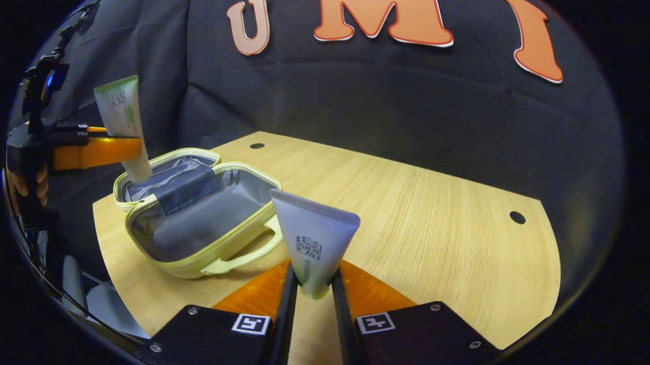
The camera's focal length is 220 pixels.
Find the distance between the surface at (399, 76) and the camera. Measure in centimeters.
That's 41.6 cm.

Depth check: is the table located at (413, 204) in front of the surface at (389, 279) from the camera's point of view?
no

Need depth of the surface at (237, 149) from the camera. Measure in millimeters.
About 668 mm.

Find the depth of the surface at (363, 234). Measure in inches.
13.8 in, roughly.

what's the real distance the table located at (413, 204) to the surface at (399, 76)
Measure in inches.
That's roughly 13.2 in.

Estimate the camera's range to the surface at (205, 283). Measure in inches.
About 9.7 in.

